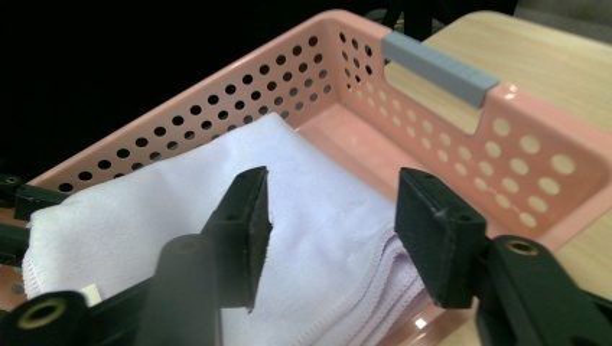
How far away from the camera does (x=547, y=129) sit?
132 mm

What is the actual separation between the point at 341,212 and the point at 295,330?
0.234ft

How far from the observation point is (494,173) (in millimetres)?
174

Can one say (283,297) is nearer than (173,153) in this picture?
Yes

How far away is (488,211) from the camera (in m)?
0.193

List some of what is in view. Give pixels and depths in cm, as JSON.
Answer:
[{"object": "towel", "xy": [145, 209], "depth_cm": 18.9}, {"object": "grey handle bar", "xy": [436, 68], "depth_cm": 17.5}]

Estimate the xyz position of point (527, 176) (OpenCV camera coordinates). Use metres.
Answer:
(0.109, 0.002, 0.153)

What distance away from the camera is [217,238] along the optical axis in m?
0.071

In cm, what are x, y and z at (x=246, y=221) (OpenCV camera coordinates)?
(-1.4, 1.1, 7.2)

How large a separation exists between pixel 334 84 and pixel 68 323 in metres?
0.261

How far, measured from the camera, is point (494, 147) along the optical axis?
164 millimetres

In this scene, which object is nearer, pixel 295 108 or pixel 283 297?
pixel 283 297

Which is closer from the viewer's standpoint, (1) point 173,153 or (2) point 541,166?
(2) point 541,166

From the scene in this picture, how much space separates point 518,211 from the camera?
0.170 metres

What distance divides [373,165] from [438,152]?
0.166 feet

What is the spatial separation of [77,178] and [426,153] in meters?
0.248

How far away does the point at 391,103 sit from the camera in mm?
230

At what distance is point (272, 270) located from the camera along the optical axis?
0.178m
